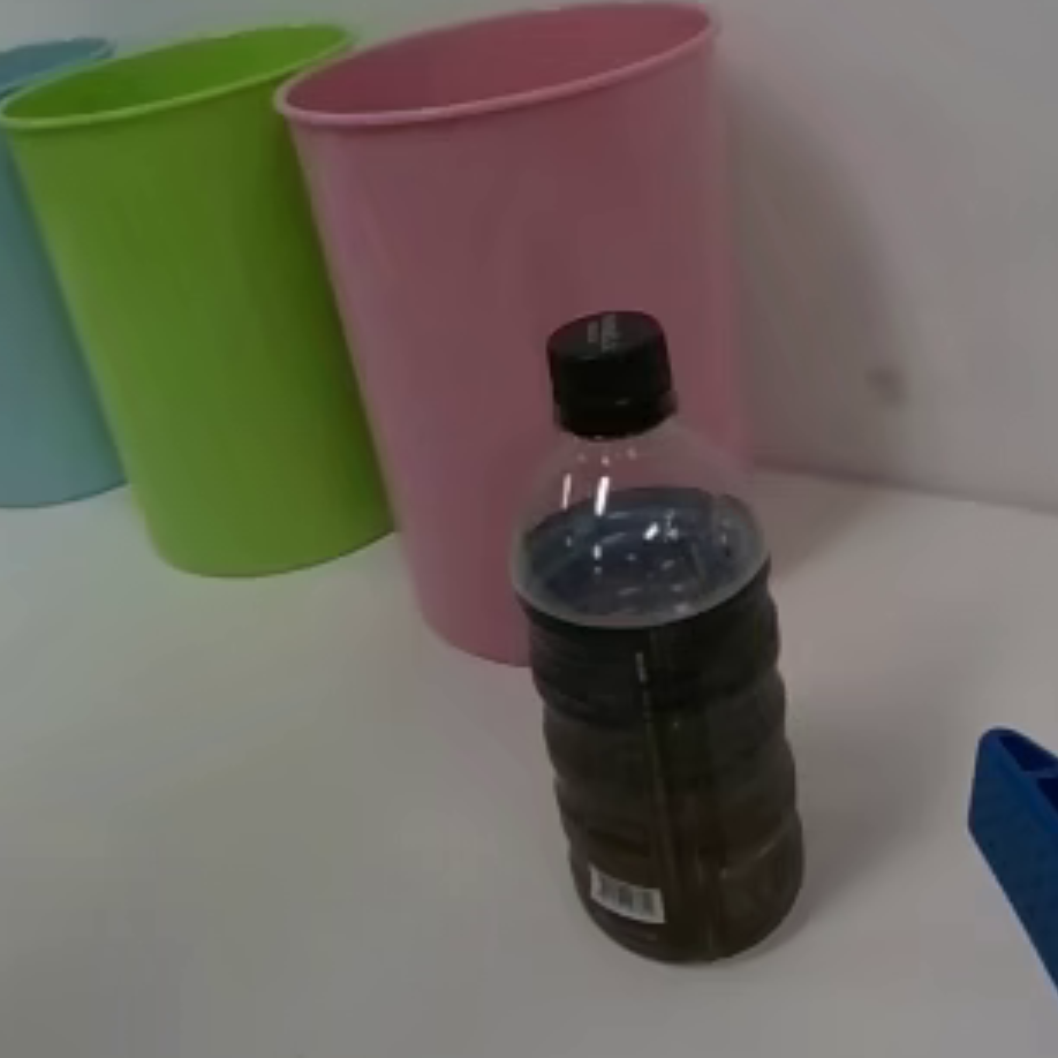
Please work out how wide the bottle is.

65 millimeters

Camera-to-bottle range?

337 millimeters

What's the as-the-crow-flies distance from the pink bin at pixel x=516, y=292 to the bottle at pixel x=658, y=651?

150 millimeters

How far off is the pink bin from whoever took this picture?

447 millimeters

